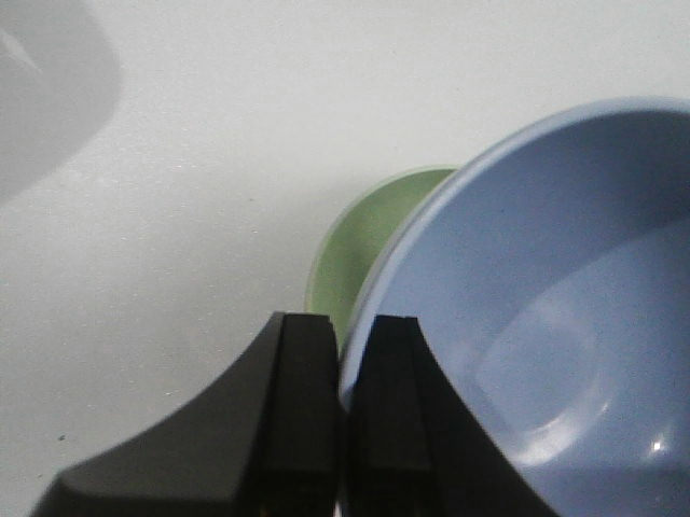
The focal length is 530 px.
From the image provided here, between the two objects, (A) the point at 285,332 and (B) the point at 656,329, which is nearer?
(A) the point at 285,332

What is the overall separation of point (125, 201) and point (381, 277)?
0.22 meters

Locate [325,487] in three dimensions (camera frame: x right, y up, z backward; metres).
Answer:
(-0.003, -0.034, -0.072)

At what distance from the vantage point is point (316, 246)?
294mm

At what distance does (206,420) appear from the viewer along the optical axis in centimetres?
7.6

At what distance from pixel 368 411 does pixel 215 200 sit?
0.23 m

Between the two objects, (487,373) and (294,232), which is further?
(294,232)

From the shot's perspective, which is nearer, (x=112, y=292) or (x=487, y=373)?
(x=487, y=373)

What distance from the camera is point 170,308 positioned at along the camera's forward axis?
0.28m

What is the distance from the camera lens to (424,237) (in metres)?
0.13

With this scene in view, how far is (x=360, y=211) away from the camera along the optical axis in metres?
0.24

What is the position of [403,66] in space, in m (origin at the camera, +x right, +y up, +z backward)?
(0.034, 0.099, -0.310)

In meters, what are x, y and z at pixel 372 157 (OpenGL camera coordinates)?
(0.015, 0.044, -0.302)

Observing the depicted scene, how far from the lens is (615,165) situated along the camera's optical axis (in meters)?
0.14

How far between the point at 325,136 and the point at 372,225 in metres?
0.08

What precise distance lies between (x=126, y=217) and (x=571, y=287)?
0.745 ft

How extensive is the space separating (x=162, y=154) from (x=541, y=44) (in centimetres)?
23.1

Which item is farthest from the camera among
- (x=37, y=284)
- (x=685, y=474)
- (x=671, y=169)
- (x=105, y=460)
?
(x=37, y=284)

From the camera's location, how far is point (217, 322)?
28.5 centimetres

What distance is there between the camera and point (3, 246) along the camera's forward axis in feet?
0.91

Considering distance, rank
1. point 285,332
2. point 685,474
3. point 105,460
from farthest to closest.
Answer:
point 685,474 → point 285,332 → point 105,460

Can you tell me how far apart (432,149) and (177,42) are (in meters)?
0.16

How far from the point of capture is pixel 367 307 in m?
0.11
